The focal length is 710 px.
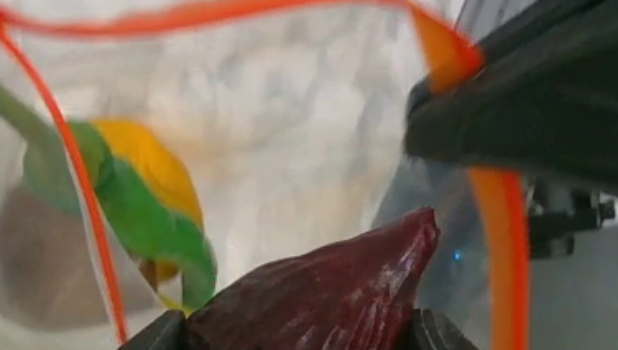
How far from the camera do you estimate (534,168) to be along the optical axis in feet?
0.554

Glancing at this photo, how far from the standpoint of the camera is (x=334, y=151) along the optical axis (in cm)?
50.8

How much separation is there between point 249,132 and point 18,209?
0.163 m

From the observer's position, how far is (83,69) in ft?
1.284

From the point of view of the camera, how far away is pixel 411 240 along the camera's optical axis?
5.49 inches

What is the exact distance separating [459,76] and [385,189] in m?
0.361

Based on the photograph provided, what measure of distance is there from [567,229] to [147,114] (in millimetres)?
269

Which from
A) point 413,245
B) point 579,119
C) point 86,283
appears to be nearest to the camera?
point 413,245

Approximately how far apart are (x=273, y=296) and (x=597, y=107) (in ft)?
0.281

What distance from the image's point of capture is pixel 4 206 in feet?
1.112

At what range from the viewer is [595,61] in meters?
0.152

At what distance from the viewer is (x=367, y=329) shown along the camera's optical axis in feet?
0.411

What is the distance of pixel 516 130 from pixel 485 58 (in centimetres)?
1.8

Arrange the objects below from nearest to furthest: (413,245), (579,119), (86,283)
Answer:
(413,245) → (579,119) → (86,283)

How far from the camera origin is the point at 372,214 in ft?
1.677

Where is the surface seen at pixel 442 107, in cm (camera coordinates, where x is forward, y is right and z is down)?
(16.4, 3.1, -1.5)

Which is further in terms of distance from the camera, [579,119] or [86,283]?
[86,283]

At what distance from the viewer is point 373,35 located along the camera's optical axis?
1.829 ft

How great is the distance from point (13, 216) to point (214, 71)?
0.531 ft

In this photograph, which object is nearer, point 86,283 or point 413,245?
point 413,245

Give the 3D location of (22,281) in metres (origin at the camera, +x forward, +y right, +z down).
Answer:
(0.341, -0.137, 0.052)

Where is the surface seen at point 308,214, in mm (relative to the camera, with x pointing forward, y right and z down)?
(477, 0, 27)
